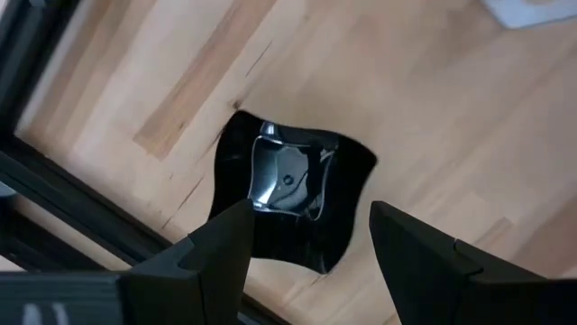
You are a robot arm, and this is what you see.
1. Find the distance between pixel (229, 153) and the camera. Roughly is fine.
That's 22 cm.
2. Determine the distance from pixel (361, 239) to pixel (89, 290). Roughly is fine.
About 23 cm apart.
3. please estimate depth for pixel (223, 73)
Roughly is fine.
It's 21 cm away.
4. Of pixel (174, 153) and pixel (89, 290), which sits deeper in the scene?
Pixel (174, 153), I'd say.
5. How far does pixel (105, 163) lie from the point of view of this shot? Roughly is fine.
I'd estimate 23 cm.
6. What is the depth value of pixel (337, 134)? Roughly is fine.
Close to 21 cm.
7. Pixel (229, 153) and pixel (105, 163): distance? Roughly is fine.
About 10 cm.
